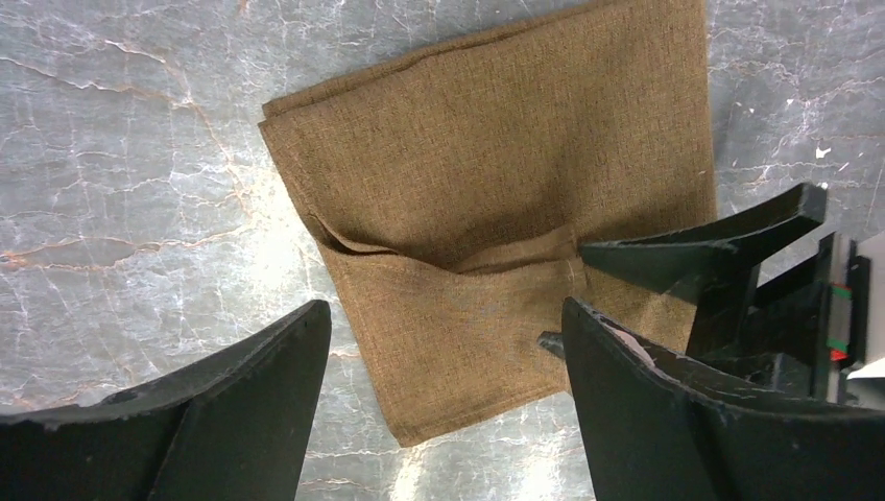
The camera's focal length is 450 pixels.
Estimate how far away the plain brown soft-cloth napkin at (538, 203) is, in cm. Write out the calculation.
Actual size: about 24.0 cm
Opposite edges: (332, 276), (710, 143)
Apparent size = sqrt((710 - 332)^2 + (276 - 143)^2) = 401 px
Depth = focal length * actual size / apparent size = 450 * 24.0 / 401 = 26.9 cm
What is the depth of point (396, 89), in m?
0.232
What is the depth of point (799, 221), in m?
0.189
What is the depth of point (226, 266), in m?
0.254
